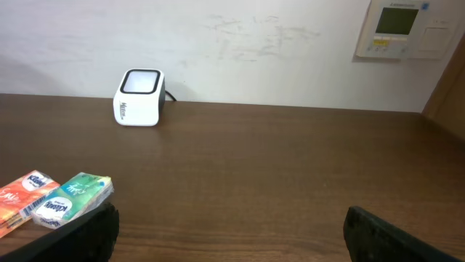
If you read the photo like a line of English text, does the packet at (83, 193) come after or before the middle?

before

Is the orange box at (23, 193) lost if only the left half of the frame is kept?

no

